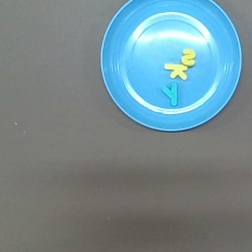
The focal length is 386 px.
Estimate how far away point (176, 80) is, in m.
0.559
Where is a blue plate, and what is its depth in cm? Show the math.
Pixel: (138, 40)
Edge pixels: (100, 59), (242, 59)
Apparent size = 242 - 100 = 142 px
Real size ~ 19.9 cm
Depth = focal length * real size / apparent size = 386 * 19.9 / 142 = 54.1 cm
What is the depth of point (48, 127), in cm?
58.1
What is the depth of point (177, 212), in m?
0.603
